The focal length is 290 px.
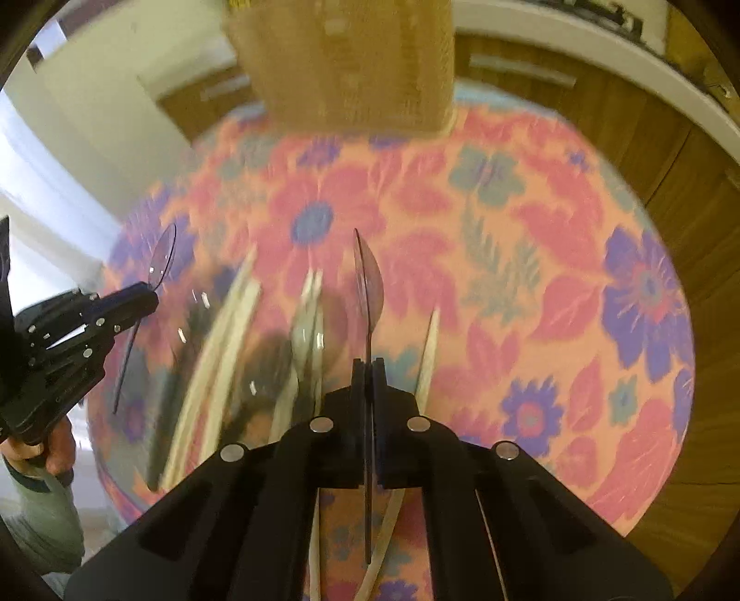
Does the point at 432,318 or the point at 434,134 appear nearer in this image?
the point at 432,318

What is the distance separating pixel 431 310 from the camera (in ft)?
0.506

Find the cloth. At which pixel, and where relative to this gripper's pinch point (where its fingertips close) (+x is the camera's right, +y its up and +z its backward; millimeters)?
(532, 278), offset (97, 50, -21)

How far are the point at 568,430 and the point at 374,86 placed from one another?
0.261 metres

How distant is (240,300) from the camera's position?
0.177m

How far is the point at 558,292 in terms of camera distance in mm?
144

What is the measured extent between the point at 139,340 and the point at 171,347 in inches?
1.96

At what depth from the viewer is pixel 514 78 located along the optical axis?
24.7cm

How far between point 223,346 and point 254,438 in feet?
0.205

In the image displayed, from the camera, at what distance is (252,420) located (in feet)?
0.478

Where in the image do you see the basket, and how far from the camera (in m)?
(352, 60), 0.150 m

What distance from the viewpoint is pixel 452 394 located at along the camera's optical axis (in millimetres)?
137

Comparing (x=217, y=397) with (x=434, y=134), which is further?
(x=434, y=134)

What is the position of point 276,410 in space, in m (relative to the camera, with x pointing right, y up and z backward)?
(-0.052, -0.062, -0.146)

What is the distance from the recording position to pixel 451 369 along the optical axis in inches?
5.55

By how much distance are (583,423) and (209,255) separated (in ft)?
0.924

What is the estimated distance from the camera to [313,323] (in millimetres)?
162

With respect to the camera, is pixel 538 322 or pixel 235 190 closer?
pixel 538 322

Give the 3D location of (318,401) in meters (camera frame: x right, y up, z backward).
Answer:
(-0.027, -0.054, -0.144)
